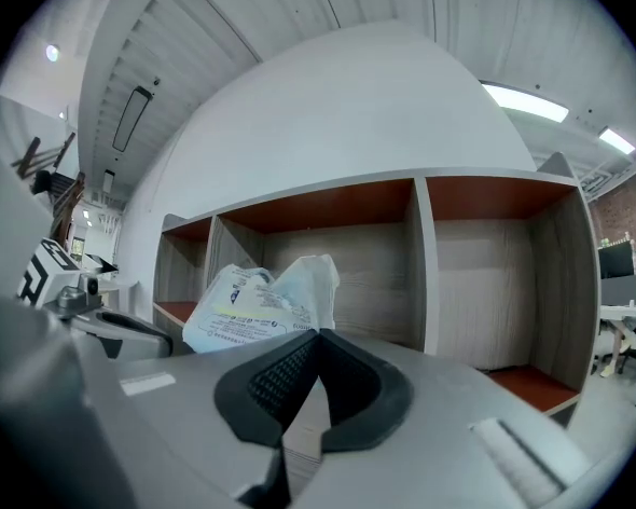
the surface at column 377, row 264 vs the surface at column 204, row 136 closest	The surface at column 377, row 264.
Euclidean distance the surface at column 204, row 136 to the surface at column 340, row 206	107.2 cm.
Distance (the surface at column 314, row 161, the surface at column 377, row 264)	27.5 cm.
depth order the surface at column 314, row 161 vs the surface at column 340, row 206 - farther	The surface at column 314, row 161.
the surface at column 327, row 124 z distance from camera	35.9 cm.
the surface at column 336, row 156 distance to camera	32.9 cm.
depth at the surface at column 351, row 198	19.7 cm.
